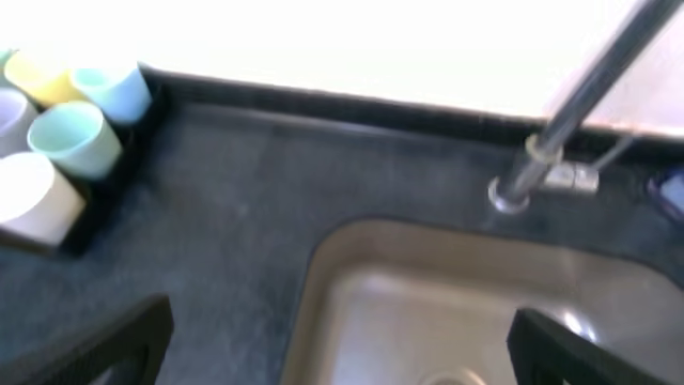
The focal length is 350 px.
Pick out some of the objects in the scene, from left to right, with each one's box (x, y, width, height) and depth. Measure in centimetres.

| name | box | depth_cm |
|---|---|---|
| white cup | [0, 152, 86, 94] | 33.2 |
| black tray | [0, 87, 170, 171] | 40.1 |
| yellow cup | [4, 50, 84, 57] | 42.7 |
| light green cup | [27, 102, 95, 79] | 40.9 |
| light blue cup | [71, 63, 81, 62] | 42.8 |
| metal sink | [281, 220, 403, 165] | 37.2 |
| chrome faucet | [488, 0, 195, 214] | 35.3 |
| dark blue object | [647, 168, 37, 56] | 43.9 |

